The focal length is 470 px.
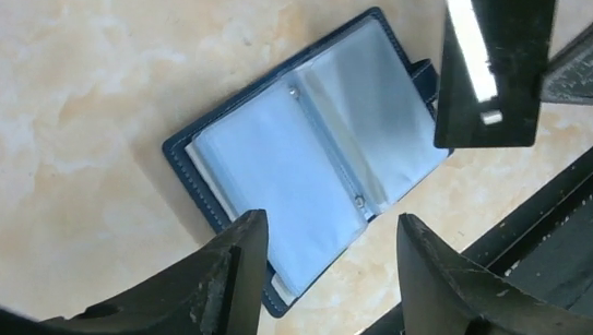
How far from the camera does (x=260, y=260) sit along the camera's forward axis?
0.424 feet

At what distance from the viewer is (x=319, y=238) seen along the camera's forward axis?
24.8 cm

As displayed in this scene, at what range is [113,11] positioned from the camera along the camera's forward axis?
220 mm

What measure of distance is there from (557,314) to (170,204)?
0.623ft

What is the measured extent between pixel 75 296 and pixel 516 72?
0.736 ft

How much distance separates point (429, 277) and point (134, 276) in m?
0.17

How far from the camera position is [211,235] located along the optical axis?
23.8 cm

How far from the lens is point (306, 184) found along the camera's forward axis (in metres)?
0.24

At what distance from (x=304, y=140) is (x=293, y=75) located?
0.111ft

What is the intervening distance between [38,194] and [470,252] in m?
0.26

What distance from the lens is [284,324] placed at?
25.6cm

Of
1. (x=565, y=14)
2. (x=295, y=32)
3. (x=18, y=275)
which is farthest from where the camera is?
(x=565, y=14)

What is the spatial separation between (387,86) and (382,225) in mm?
83

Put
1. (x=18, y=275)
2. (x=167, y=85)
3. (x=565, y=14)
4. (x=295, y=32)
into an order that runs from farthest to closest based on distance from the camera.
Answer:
1. (x=565, y=14)
2. (x=295, y=32)
3. (x=167, y=85)
4. (x=18, y=275)

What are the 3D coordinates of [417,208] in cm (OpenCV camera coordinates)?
(7.7, 2.6, 29.4)

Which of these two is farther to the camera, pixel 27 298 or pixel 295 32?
pixel 295 32

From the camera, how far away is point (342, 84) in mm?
255

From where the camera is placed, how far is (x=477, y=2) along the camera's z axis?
20.3 cm

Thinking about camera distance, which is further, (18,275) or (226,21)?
(226,21)

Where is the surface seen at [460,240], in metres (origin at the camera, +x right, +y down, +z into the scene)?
(0.110, 0.049, 0.310)

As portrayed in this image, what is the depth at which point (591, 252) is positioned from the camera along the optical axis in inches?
14.44

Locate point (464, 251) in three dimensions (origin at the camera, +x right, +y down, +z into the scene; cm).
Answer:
(11.5, 5.7, 31.5)

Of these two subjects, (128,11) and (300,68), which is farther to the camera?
(300,68)
